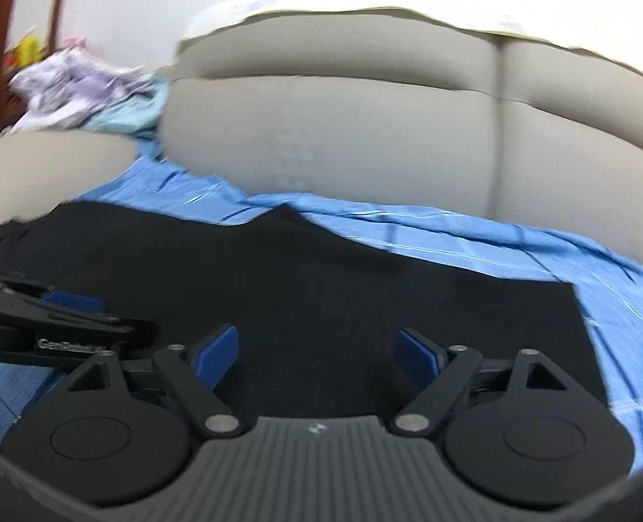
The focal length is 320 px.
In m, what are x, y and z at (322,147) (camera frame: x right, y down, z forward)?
(0.002, -0.186, 0.520)

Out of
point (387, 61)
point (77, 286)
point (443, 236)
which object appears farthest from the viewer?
point (387, 61)

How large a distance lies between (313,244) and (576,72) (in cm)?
60.1

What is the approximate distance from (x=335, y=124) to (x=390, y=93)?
4.39 inches

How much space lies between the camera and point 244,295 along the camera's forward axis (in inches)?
9.30

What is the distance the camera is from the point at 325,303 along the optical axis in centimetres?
23.0

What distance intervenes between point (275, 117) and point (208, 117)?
0.510ft

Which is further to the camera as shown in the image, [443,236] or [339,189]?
[339,189]

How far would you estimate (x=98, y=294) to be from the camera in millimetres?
227

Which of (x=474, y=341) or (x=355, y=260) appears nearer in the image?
(x=474, y=341)

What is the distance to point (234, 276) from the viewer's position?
25.5cm

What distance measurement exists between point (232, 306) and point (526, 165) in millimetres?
509

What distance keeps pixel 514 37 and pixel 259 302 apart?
65.8cm

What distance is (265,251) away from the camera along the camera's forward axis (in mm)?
288

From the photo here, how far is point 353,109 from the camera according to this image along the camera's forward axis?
50.5 cm

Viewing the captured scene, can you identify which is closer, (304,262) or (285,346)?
(285,346)

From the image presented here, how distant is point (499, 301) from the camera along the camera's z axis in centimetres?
23.0

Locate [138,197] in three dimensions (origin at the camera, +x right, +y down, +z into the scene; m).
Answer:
(-0.309, -0.104, 0.487)

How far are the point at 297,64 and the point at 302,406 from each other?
590 mm

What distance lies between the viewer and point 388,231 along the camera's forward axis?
0.418 meters

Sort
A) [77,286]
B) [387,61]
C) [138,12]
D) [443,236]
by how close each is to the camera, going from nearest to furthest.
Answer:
1. [77,286]
2. [443,236]
3. [387,61]
4. [138,12]

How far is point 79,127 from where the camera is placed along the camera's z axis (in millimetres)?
501

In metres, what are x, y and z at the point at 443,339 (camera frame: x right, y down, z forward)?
(0.080, 0.053, 0.203)
